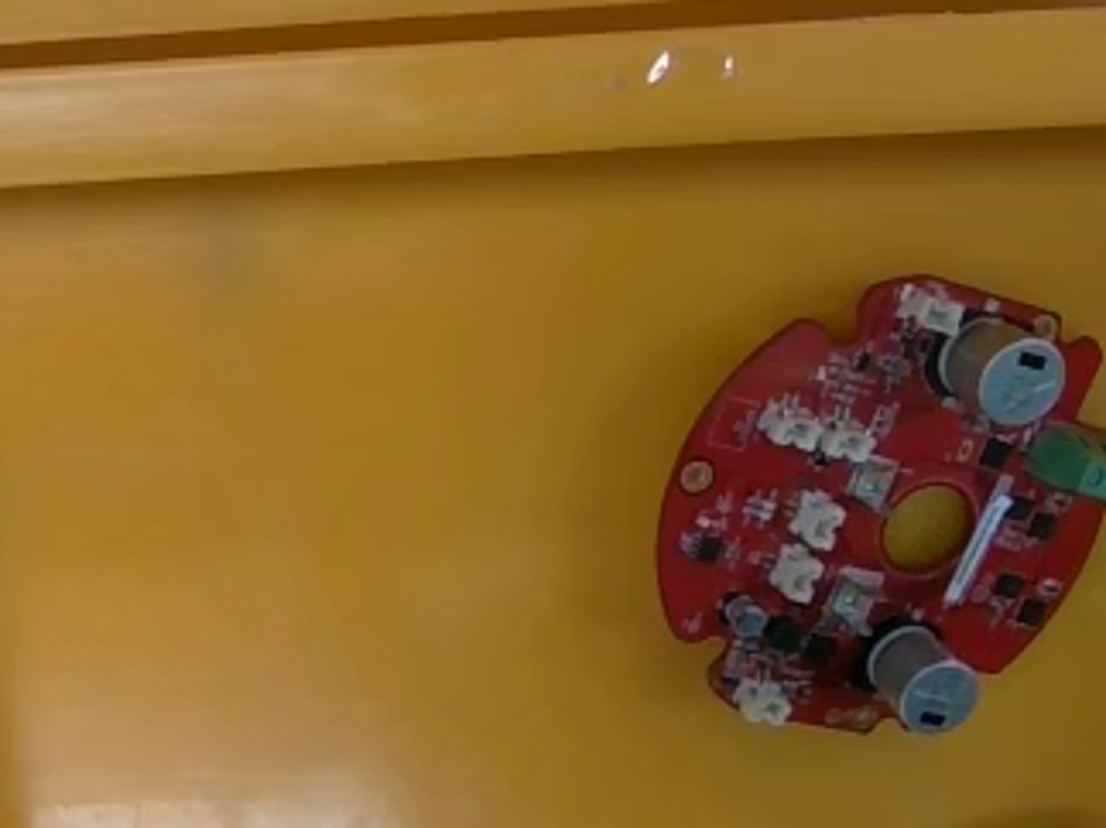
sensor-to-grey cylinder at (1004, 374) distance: 23 centimeters
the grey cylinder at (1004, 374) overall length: 2 centimeters
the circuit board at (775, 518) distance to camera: 25 centimeters
